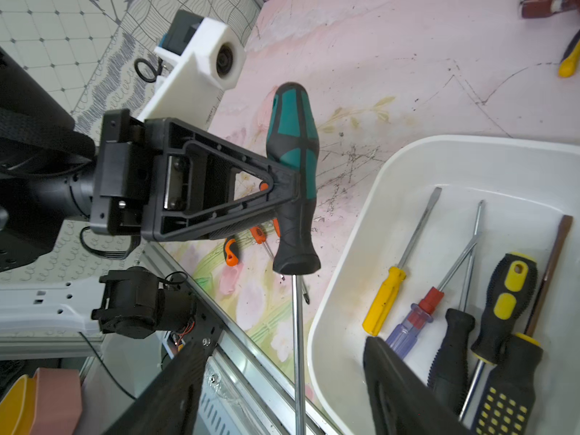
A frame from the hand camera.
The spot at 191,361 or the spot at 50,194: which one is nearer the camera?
The spot at 191,361
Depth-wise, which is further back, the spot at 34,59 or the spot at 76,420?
The spot at 76,420
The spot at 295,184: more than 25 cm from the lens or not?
No
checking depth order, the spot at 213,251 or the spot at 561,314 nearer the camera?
The spot at 561,314
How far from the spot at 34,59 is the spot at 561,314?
81.8 cm
